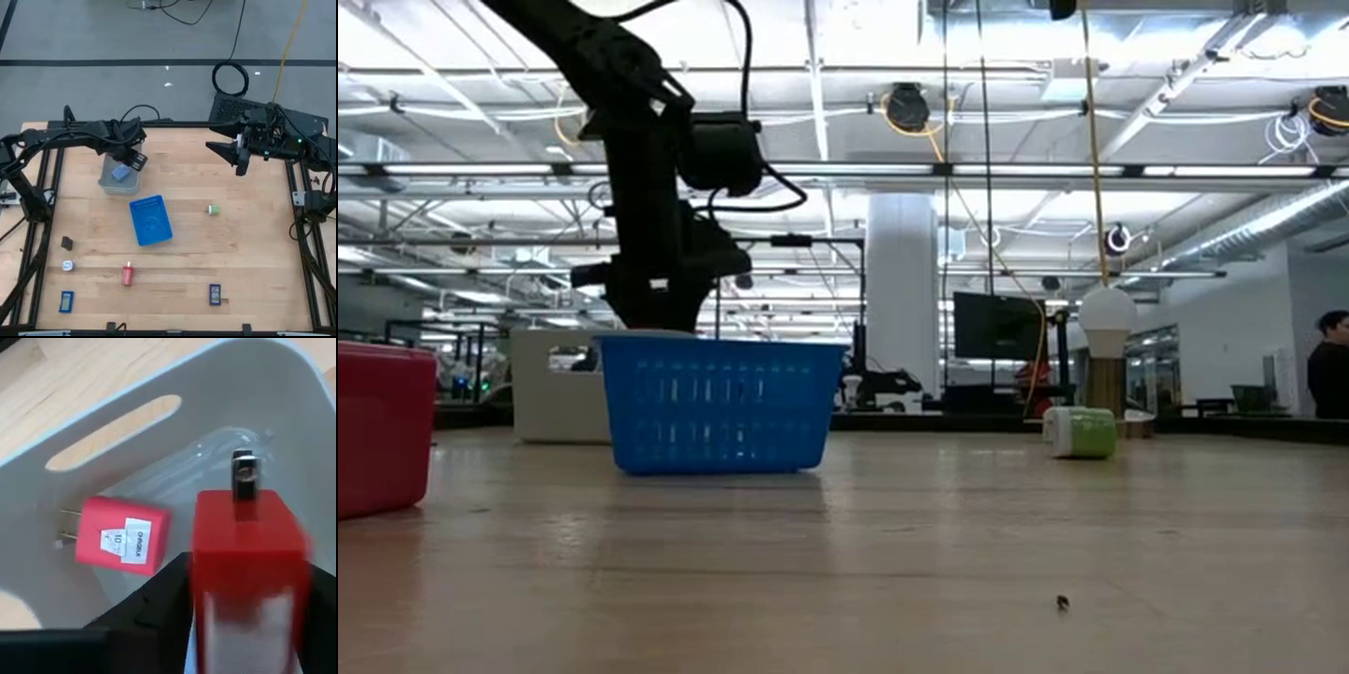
Where does the grey tray seen at <16, 501> sit relative to the end effector, in its frame, along all three axes? [cm] Return JSON. Positive means right and down and forward.
Answer:
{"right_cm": -7.8, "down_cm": -2.1, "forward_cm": 0.5}
